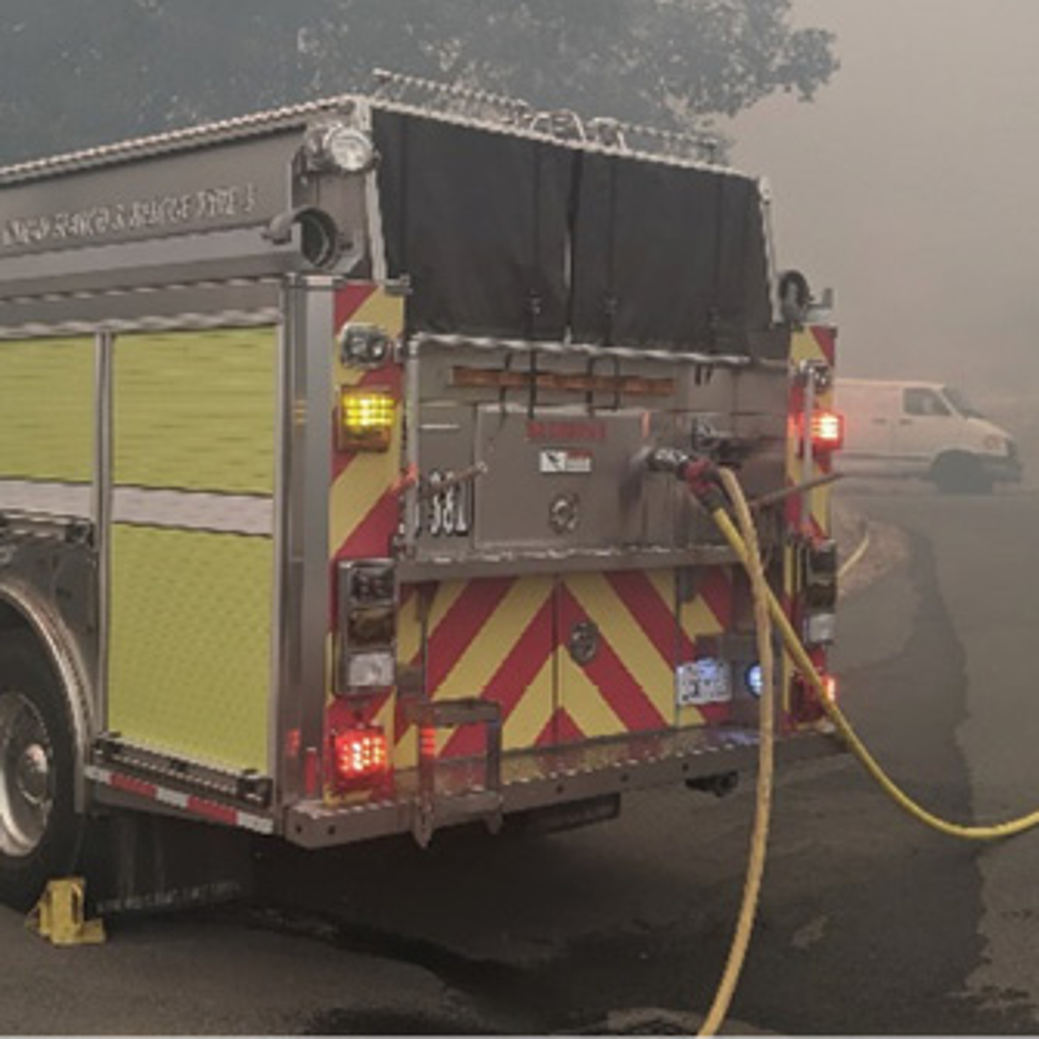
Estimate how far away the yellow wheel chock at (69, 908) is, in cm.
612.1
